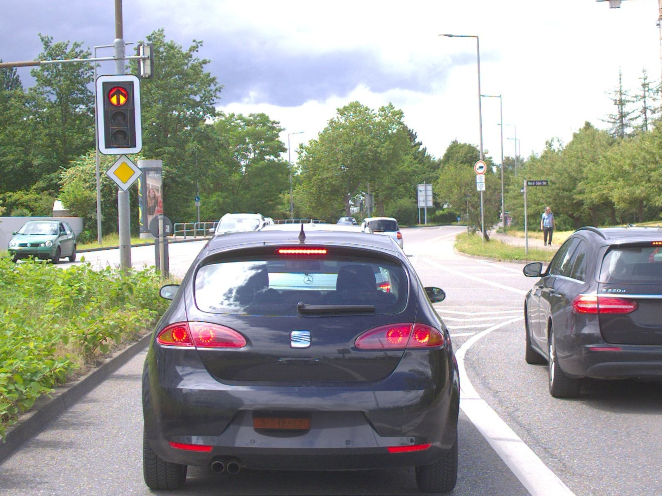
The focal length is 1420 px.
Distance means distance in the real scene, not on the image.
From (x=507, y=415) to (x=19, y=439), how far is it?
13.4ft

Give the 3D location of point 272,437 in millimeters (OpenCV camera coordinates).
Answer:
(-298, 958, 7191)

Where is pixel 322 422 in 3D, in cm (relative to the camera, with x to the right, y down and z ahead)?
(-4, 87, 715)

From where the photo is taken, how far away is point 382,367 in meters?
7.27

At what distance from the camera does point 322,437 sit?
23.6 feet

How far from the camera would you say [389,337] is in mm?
7300

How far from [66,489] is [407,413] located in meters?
2.09

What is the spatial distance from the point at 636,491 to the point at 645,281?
3.23 meters

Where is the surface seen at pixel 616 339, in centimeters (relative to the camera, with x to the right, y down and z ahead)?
(219, 70, 1090)

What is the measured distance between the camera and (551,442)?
10209mm

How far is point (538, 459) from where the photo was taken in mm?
9176

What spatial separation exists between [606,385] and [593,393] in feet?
0.59

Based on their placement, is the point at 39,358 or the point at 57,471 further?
the point at 39,358

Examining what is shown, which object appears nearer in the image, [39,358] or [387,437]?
[387,437]

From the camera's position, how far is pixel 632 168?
7346 centimetres

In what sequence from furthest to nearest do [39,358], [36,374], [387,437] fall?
[39,358] > [36,374] > [387,437]

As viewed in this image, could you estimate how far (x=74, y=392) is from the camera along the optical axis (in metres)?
11.5

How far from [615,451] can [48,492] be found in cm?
392

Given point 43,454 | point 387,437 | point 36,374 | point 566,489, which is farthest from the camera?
point 36,374

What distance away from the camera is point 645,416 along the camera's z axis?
11.4 metres

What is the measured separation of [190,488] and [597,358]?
426 centimetres

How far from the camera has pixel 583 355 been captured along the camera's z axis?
1100 centimetres

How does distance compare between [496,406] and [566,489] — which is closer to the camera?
[566,489]
